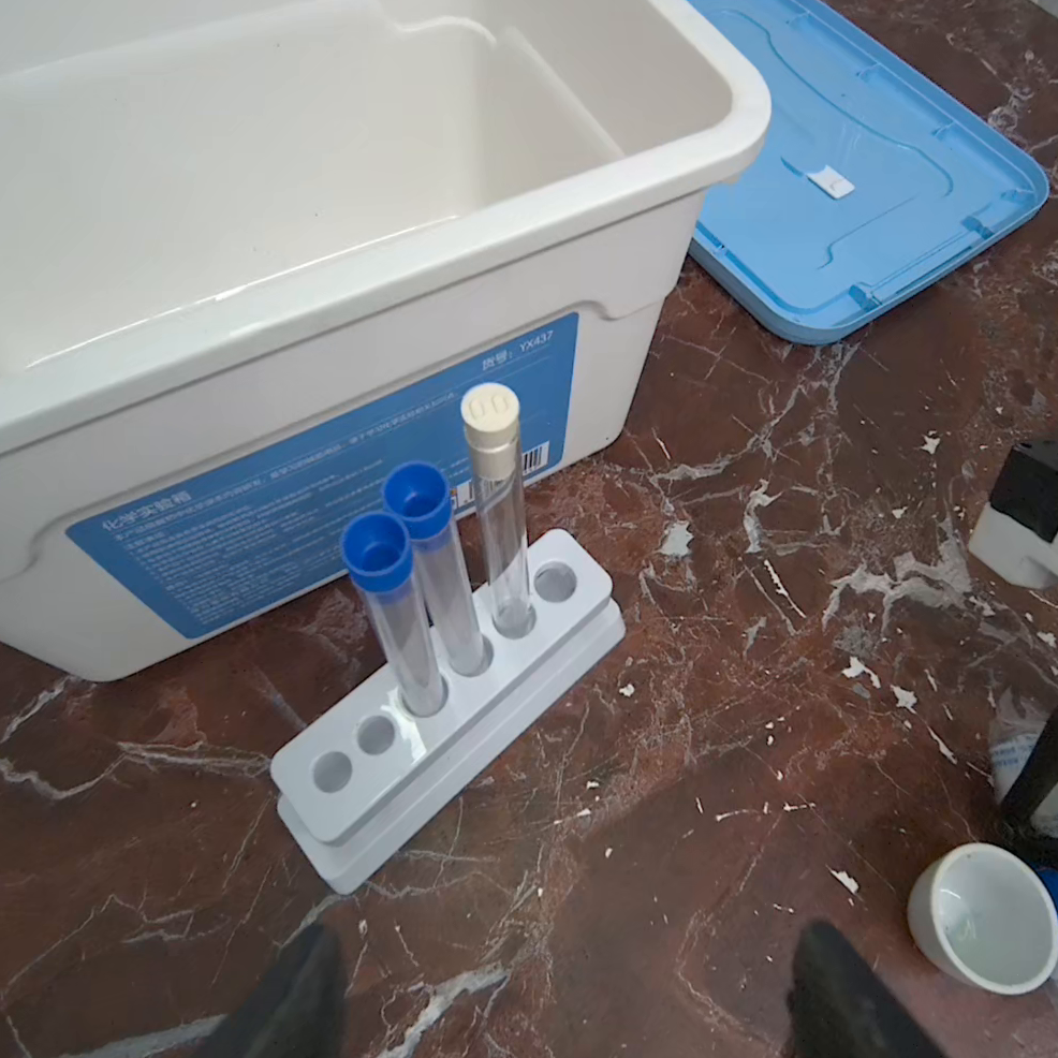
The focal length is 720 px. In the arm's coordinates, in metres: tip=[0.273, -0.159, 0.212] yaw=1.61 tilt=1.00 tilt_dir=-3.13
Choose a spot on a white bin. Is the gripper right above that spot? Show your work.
White bin: pixel (27, 215)
Spot straight below the gripper: (537, 996)
Error right in the picture: about -0.241 m
Error up in the picture: about 0.294 m
Picture right, in the arm's axes = (cos(yaw), sin(yaw)) = (cos(1.61), sin(1.61)) = (-0.039, 0.999)
Picture up, in the arm's axes = (-sin(yaw), cos(yaw)) = (-0.999, -0.039)
Move = error right * picture right + error up * picture up = -0.241 * (-0.039, 0.999) + 0.294 * (-0.999, -0.039) = (-0.284, -0.252) m
New position = tip + move = (0.273, -0.159) + (-0.284, -0.252) = (-0.011, -0.411) m
Length of the move = sqrt((-0.284)^2 + (-0.252)^2) = 0.380 m
Lined up (within 0.02 m)? 0.380 >= 0.02, so no
